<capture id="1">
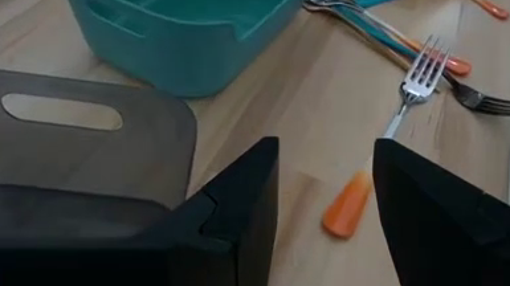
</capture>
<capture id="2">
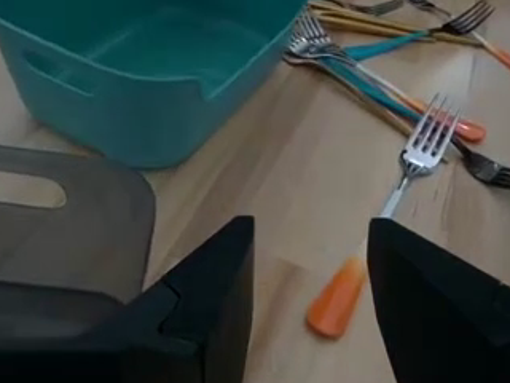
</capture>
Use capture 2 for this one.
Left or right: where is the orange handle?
right

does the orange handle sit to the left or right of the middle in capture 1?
right

